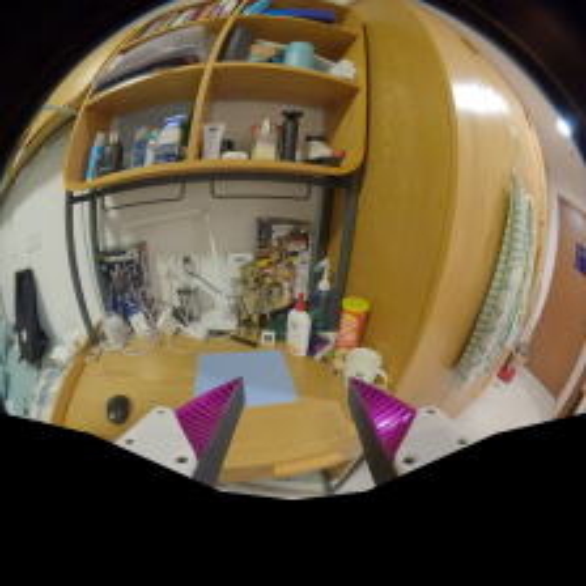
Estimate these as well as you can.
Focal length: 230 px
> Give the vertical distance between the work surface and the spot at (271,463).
0.000 m.
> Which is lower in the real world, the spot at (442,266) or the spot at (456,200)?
The spot at (442,266).
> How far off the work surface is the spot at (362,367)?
0.088 m.
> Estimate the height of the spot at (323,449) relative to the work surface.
0.000 m.
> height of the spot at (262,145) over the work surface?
0.580 m.
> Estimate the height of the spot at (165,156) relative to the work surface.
0.566 m.
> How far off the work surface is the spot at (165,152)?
0.578 m.
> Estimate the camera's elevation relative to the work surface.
0.478 m.
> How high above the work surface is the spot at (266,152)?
0.563 m.
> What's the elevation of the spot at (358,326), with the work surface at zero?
0.164 m.
